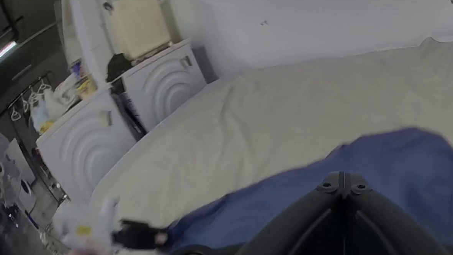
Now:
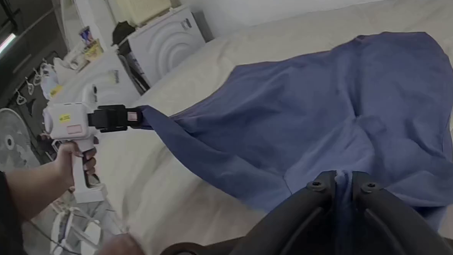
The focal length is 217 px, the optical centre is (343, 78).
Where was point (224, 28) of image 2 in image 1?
[228, 68]
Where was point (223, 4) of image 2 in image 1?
[226, 42]
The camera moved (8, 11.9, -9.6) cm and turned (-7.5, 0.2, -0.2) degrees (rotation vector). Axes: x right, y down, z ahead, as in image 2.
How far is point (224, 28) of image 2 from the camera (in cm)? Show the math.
Match in image 1: (228, 68)
Lens distortion: too large to triangulate
Depth: about 149.5 cm
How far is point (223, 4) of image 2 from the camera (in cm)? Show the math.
Match in image 1: (226, 42)
Lens distortion: too large to triangulate
Depth: about 137.4 cm
